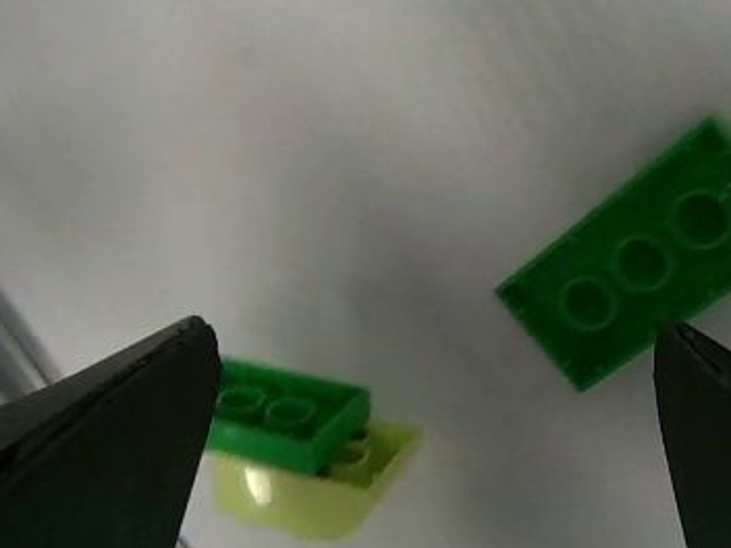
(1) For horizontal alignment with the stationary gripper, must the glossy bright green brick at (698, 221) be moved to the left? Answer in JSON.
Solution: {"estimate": true}
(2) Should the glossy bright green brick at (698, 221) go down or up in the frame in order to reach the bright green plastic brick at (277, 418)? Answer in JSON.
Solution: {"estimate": "down"}
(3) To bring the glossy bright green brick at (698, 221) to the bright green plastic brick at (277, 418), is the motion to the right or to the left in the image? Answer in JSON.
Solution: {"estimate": "left"}
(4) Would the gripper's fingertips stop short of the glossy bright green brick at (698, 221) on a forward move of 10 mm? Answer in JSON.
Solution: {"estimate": true}
